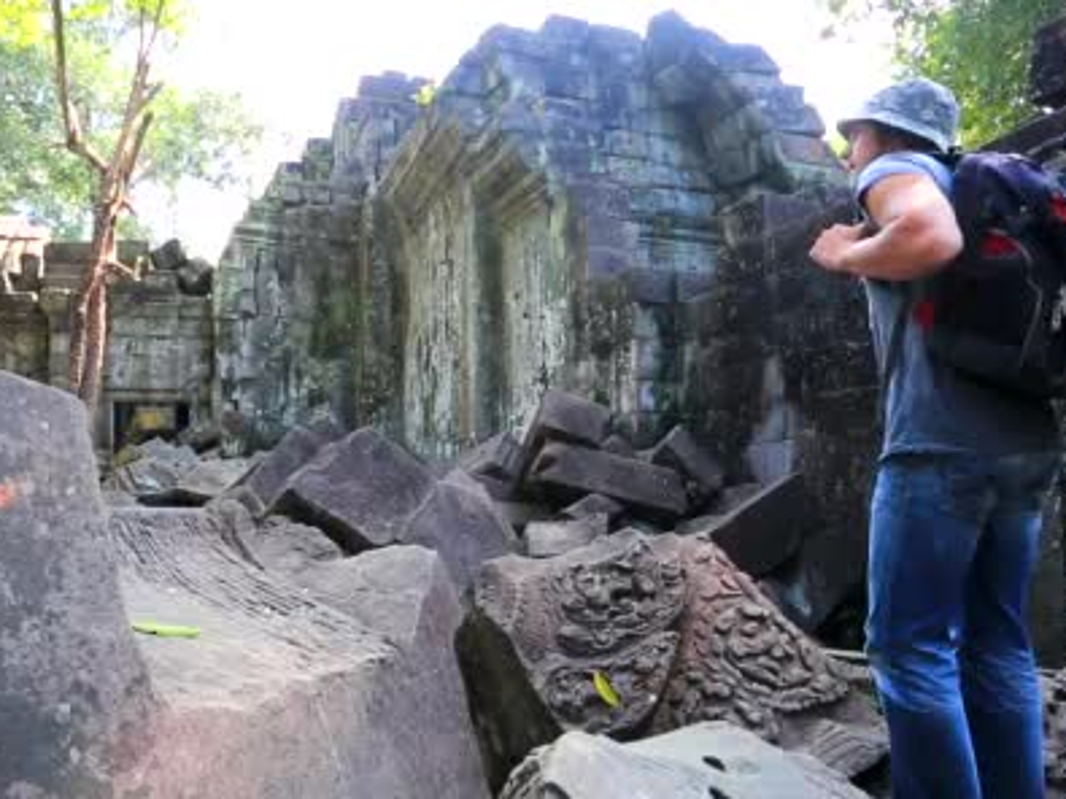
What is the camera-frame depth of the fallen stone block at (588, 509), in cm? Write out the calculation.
Opposite edges: (562, 508), (622, 514)
Actual size across the view: about 29.0 cm
Size in the image = sqrt((622 - 562)^2 + (514 - 508)^2) = 60 px
Focal length: about 1100 px
Distance = focal length * actual size / size in the image = 1100 * 29.0 / 60 = 531.7 cm
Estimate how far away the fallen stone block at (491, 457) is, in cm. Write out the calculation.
Opposite edges: (458, 456), (517, 456)
Actual size across the view: about 32.6 cm
Size in the image = 517 - 458 = 59 px
Distance = focal length * actual size / size in the image = 1100 * 32.6 / 59 = 607.8 cm
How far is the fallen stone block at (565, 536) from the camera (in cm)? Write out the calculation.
Opposite edges: (523, 539), (607, 532)
Actual size across the view: about 37.3 cm
Size in the image = sqrt((607 - 523)^2 + (539 - 532)^2) = 84 px
Distance = focal length * actual size / size in the image = 1100 * 37.3 / 84 = 488.5 cm
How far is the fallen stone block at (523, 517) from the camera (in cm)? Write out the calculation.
Opposite edges: (501, 513), (552, 513)
Actual size across the view: about 26.7 cm
Size in the image = 552 - 501 = 51 px
Distance = focal length * actual size / size in the image = 1100 * 26.7 / 51 = 575.9 cm
